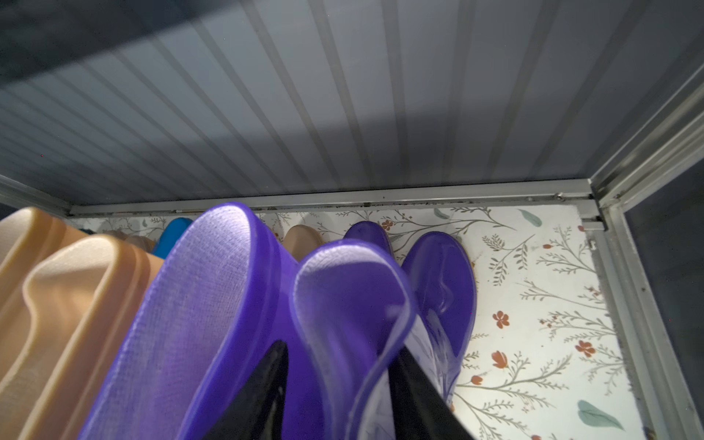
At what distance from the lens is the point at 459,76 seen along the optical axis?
9.24 inches

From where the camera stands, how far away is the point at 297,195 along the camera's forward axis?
463 mm

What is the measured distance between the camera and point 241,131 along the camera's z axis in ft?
1.123

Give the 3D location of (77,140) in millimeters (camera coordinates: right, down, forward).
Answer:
(-440, -118, 412)

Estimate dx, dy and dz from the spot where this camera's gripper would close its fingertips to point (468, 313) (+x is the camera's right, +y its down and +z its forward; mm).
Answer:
(139, 50, 176)

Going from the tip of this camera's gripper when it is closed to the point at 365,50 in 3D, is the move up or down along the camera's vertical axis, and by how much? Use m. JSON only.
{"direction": "up", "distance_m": 0.191}

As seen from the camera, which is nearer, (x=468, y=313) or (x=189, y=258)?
(x=189, y=258)

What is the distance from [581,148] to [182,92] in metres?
0.480

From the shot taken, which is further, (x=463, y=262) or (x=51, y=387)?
(x=463, y=262)

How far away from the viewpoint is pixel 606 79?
0.220 meters

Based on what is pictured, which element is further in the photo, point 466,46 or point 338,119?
point 338,119

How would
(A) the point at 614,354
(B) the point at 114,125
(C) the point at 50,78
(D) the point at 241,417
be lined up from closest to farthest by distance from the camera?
(D) the point at 241,417
(A) the point at 614,354
(C) the point at 50,78
(B) the point at 114,125

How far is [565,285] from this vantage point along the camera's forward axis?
27.7 centimetres

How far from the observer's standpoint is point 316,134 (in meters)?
0.327

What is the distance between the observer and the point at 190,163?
1.409ft

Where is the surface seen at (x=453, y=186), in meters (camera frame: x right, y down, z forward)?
(0.170, -0.042, 0.372)

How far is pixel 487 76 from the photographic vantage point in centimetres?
23.0

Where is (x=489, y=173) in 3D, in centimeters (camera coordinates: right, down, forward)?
(21.3, -5.7, 35.3)

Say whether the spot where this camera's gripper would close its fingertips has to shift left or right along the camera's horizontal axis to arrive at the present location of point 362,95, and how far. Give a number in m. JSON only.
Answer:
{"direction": "right", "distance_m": 0.023}

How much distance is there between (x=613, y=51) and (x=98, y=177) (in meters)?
0.805

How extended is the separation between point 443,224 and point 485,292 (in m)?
0.094

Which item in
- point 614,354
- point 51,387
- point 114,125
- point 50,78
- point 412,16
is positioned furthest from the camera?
point 114,125

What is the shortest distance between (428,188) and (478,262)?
0.123 metres

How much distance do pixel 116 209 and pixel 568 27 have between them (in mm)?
858

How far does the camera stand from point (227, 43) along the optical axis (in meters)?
0.236

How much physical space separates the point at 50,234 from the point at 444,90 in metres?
0.334

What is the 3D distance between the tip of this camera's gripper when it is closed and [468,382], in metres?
0.252
